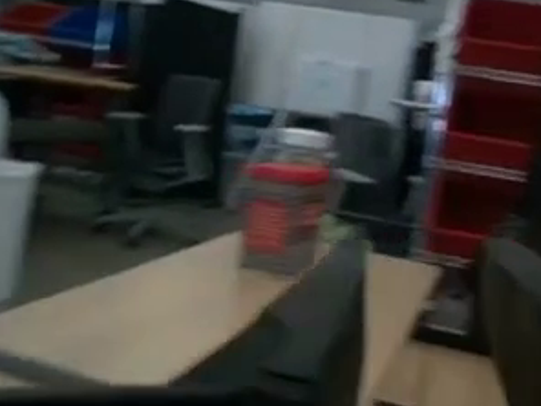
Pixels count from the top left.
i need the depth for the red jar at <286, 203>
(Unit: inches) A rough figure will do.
18 inches.

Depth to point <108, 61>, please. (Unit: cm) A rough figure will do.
452 centimetres.

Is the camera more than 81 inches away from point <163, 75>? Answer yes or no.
Yes.

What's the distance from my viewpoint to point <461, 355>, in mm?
712 millimetres.

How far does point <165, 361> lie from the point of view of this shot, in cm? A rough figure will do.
30 centimetres.

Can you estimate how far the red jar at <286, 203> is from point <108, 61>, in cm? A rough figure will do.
436 centimetres.

